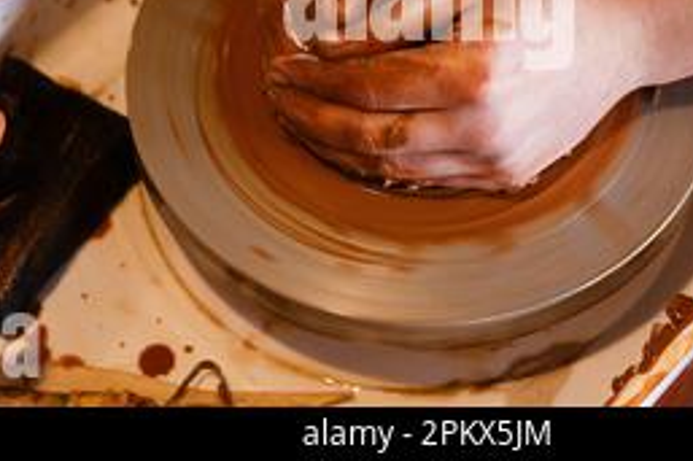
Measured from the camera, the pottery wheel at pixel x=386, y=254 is 945 mm away.
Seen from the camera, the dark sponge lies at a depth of 971 mm.
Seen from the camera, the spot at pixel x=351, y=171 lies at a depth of 966 mm.
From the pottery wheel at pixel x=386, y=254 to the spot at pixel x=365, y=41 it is 109 mm.
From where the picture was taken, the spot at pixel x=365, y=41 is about 913 mm away.
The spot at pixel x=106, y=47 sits 1073 mm from the camera.
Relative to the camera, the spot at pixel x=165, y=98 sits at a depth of 985 mm.
